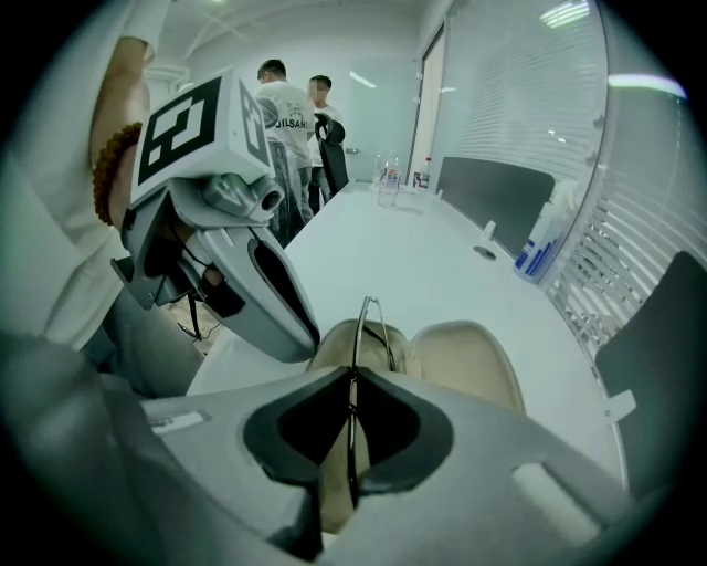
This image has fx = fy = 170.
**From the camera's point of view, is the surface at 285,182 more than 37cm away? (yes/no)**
Yes.

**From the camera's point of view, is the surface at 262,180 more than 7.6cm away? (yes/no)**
Yes.

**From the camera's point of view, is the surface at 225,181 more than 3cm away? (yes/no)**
Yes.

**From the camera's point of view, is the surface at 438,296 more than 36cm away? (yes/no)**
No.

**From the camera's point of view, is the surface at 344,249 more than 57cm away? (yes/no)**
No.

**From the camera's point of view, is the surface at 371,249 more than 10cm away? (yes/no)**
Yes.

